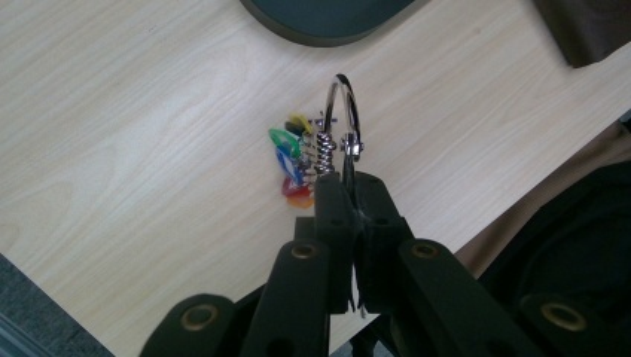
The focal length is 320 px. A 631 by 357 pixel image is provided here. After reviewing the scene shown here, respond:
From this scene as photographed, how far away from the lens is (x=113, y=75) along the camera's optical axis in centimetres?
23.3

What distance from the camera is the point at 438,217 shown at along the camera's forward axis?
0.29 metres

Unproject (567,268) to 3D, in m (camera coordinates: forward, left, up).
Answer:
(0.348, -0.276, -0.099)

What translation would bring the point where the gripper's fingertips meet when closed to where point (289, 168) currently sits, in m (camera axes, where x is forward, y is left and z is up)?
(0.138, 0.030, 0.014)

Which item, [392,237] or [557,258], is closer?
[392,237]

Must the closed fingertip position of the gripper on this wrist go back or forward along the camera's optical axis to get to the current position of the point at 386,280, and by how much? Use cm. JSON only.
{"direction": "back", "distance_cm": 3.2}

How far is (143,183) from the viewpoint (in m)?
0.25

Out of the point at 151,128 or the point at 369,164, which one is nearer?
the point at 151,128

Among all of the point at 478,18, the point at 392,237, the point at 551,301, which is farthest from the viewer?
the point at 478,18

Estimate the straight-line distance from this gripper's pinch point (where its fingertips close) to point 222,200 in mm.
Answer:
167

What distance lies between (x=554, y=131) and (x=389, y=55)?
175 millimetres

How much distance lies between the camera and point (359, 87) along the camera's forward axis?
0.26 m

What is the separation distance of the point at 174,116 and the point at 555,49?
33.2 cm

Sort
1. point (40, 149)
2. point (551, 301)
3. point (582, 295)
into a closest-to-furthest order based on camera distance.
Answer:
point (551, 301), point (40, 149), point (582, 295)

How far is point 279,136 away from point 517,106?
0.707ft

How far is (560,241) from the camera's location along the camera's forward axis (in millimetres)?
353

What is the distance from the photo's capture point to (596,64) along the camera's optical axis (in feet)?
0.97

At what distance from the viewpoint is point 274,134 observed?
0.814 ft

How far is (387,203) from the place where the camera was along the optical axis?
89mm

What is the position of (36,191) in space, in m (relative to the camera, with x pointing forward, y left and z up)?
(0.234, 0.204, -0.010)

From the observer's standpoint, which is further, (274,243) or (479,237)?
(479,237)

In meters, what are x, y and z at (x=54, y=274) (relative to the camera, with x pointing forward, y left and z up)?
(0.244, 0.198, -0.074)

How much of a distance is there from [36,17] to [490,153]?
0.37 meters

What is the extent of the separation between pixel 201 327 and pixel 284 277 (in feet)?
0.06

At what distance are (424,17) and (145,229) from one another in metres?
0.28

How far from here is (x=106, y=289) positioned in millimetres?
251

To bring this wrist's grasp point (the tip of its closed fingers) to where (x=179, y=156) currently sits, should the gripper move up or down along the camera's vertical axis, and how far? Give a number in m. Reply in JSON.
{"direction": "up", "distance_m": 0.023}
